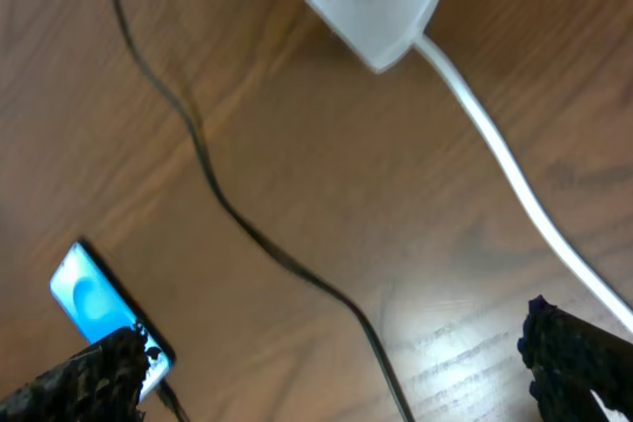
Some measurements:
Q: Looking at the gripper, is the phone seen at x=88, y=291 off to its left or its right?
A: left
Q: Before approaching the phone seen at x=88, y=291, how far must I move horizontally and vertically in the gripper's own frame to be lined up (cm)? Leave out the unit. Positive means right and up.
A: (-23, -16)
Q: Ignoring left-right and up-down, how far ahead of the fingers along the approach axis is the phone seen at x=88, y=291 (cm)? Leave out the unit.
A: 23
